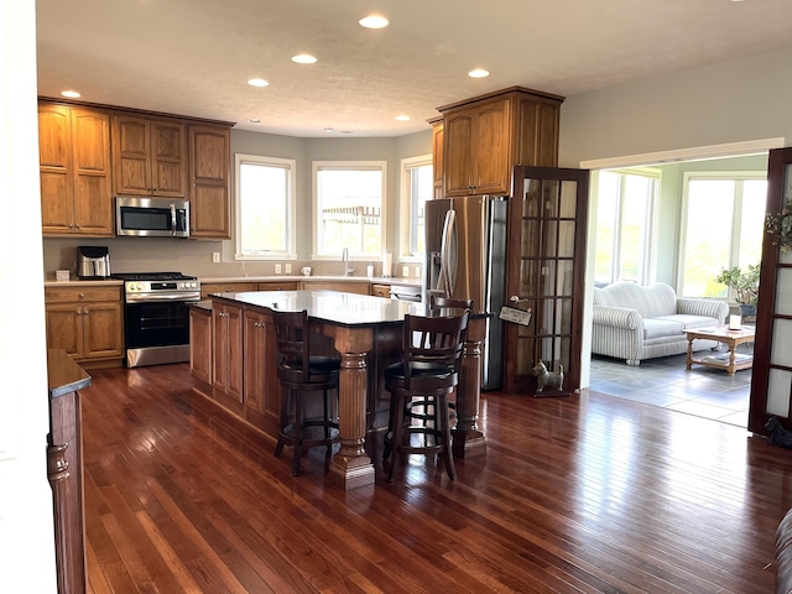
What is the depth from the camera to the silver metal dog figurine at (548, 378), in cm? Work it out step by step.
Edges: (539, 360), (539, 393)
Real span across the view ~ 28.4 cm
Apparent span = 393 - 360 = 33 px
Focal length ~ 590 px
Depth = focal length * real span / apparent span = 590 * 28.4 / 33 = 507.8 cm
